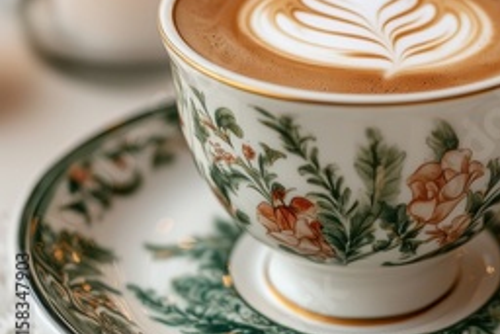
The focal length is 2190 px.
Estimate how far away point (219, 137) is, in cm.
50.5
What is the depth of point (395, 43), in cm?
51.4
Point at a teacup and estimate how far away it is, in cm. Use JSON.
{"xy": [375, 104], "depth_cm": 48.2}
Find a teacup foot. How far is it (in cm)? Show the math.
Pixel: (368, 292)
Edge pixels: (239, 292), (499, 288)
Apparent span = √((499 − 239)² + (292 − 288)²) = 260 px
Real span ≈ 6.2 cm
Distance = focal length × real span ÷ apparent span = 2190 × 6.2 ÷ 260 = 52.2 cm
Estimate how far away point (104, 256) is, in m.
0.54
